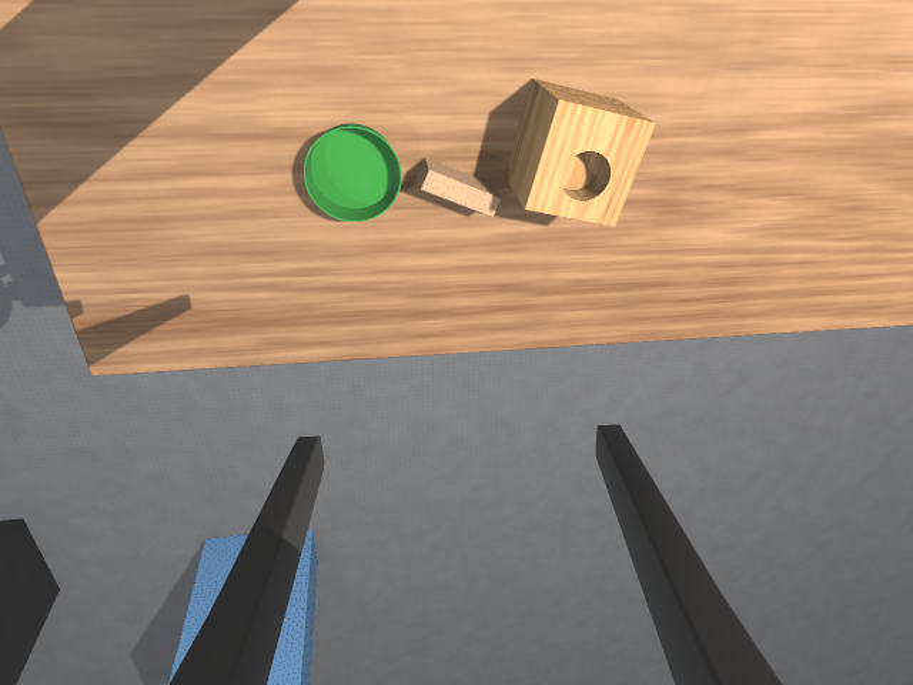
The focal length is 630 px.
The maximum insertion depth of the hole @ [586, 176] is 21 mm.
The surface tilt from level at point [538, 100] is 90°.
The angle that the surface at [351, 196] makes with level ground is 0°.
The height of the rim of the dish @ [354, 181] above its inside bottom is 17 mm.
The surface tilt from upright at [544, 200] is 90°.
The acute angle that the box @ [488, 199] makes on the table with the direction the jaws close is 26°.
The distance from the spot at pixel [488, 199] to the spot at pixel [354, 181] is 94 mm.
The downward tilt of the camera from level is 56°.
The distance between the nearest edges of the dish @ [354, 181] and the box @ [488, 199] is 12 mm.
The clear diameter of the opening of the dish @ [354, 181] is 62 mm.
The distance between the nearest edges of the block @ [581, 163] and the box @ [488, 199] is 9 mm.
